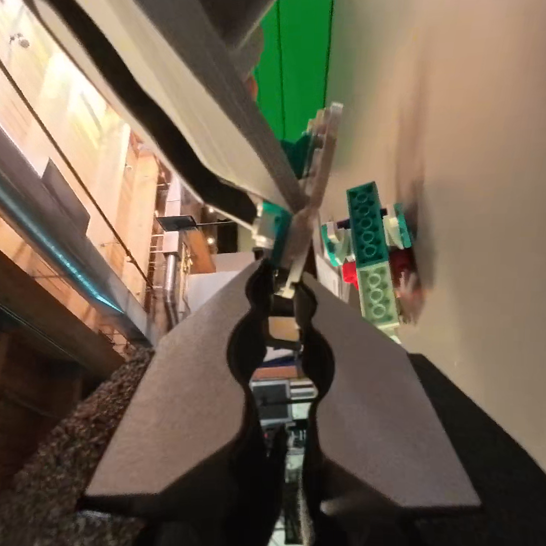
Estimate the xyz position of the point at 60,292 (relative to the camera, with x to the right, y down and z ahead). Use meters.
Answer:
(-2.185, 0.234, 4.165)

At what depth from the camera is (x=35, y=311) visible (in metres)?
3.40

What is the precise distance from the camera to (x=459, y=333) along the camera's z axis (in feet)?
0.49

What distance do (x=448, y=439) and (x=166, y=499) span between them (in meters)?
0.05

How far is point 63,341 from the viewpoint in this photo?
3876 millimetres

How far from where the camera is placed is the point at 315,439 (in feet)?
0.23

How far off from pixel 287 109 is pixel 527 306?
45.2cm

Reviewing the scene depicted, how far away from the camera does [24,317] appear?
11.160ft

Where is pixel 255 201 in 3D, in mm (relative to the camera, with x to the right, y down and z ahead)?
(-6, -25, 150)

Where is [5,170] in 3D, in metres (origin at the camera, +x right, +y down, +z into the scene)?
(-1.758, -0.646, 2.759)

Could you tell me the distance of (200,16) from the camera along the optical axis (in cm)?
9.3

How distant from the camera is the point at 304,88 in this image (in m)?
0.49

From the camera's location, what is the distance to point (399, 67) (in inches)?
8.25

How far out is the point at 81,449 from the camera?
6.9cm
